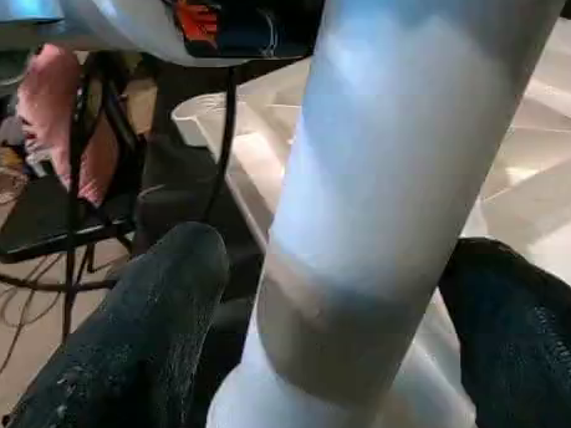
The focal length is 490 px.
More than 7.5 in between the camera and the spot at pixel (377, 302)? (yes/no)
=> No
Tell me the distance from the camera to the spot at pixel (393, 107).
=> Around 2.9 in
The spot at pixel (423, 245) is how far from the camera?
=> Around 3.3 in
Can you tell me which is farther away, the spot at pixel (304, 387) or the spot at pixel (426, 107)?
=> The spot at pixel (304, 387)
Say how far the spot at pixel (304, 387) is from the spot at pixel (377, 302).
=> Around 1.0 in
